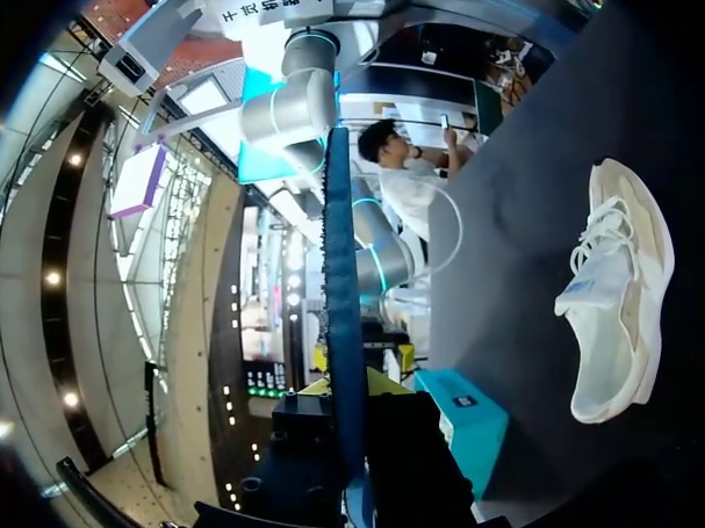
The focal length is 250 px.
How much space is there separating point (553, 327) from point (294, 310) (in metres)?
6.527

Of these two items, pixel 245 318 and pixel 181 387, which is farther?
pixel 245 318

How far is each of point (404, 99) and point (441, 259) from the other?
5.056ft

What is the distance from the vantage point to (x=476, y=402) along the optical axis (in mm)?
463

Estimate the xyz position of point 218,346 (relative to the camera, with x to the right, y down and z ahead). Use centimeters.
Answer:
(-330.5, 199.3, 517.7)

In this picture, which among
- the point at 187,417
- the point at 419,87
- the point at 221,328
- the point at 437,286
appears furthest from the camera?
the point at 221,328

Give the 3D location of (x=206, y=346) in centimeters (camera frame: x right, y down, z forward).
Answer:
(-340.0, 186.5, 473.3)

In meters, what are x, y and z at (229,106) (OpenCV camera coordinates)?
(-1.040, -1.348, 1.573)

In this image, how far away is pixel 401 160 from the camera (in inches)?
47.56

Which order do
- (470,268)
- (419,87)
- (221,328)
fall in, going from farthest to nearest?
(221,328) > (419,87) > (470,268)

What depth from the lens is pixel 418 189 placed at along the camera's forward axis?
1.163 meters

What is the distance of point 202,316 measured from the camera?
4.819 meters

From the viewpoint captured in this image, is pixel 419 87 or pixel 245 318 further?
pixel 245 318

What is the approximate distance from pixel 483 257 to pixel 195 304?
573.7cm

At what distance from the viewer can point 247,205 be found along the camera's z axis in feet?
20.502

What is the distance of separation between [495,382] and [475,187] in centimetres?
51.0

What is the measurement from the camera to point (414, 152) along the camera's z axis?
1211 millimetres

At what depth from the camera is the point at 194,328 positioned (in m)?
4.573

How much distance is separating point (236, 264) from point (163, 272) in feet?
7.127

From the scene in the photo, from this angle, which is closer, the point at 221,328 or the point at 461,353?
the point at 461,353

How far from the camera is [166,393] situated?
3.609 meters

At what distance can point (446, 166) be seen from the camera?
1265 mm

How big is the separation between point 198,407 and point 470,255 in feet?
20.659
